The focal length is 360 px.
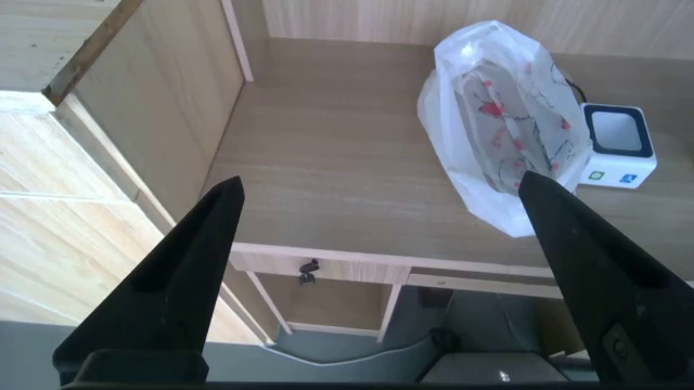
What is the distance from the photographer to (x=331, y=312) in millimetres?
979

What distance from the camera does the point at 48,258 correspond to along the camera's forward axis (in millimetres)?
531

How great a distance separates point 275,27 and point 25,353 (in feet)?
3.799

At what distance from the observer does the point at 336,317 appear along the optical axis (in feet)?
3.192

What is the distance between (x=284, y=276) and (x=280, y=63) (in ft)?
1.666

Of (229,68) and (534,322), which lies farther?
(534,322)

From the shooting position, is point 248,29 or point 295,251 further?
point 248,29

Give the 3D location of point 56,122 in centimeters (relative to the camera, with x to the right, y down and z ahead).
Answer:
(-22.0, -6.1, 28.0)

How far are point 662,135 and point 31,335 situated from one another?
1597 mm

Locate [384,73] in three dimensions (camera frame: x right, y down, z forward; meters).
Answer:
(0.077, -0.233, 0.653)

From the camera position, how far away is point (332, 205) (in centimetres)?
49.7

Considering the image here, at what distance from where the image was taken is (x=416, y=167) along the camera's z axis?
532 mm

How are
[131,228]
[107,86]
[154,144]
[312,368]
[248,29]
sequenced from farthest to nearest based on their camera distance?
[312,368] → [248,29] → [131,228] → [154,144] → [107,86]

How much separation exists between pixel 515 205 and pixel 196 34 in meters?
0.433

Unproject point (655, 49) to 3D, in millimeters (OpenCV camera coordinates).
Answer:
(580, -282, 657)

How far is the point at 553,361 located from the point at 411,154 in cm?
84.9

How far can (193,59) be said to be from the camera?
456 millimetres

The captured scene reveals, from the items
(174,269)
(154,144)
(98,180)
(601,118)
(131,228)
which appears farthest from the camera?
(601,118)

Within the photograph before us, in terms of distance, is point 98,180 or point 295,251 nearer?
point 98,180

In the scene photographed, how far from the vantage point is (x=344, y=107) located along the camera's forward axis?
604mm

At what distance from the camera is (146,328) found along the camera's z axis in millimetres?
74

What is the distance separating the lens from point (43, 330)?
3.559 feet

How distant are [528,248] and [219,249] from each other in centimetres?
44.7
